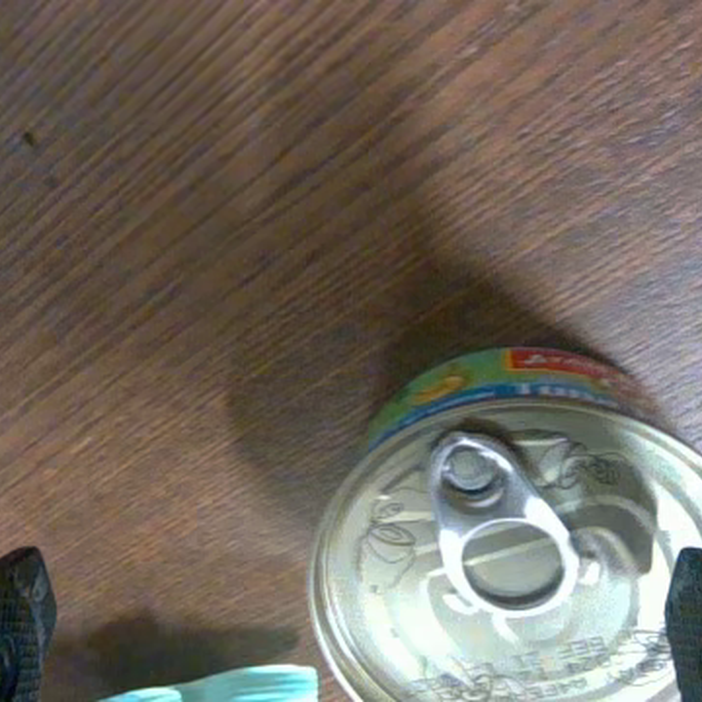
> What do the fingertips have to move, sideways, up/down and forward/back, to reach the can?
1 inch right, 0 inches up and 0 inches forward to get there.
